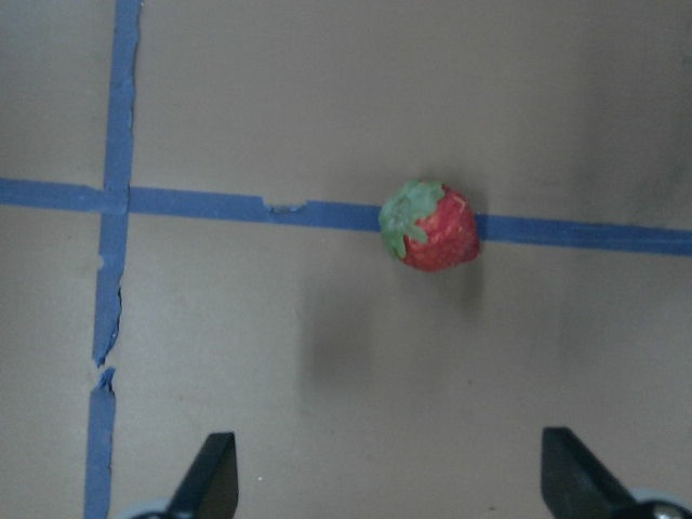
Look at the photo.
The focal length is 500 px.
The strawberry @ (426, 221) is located 7.2 centimeters from the end effector's fingertips.
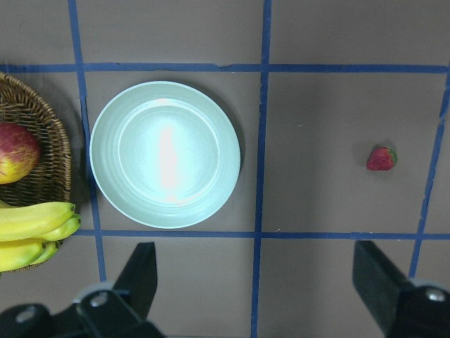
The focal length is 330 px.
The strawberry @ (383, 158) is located 33.1 centimeters from the end effector's fingertips.
